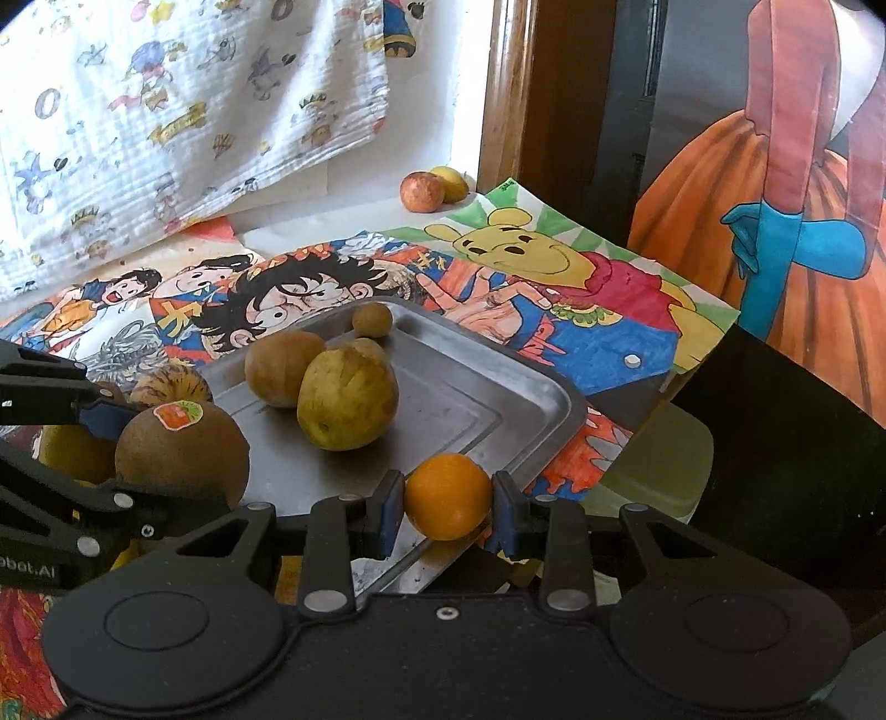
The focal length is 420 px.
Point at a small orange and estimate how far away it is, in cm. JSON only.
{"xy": [447, 498], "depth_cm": 12.7}
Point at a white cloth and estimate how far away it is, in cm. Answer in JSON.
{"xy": [143, 113], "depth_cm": 27.3}
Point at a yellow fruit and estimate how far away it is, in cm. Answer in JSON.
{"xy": [278, 358], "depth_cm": 21.4}
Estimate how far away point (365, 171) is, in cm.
54.0
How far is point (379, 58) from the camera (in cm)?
41.4
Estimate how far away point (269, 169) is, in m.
0.43
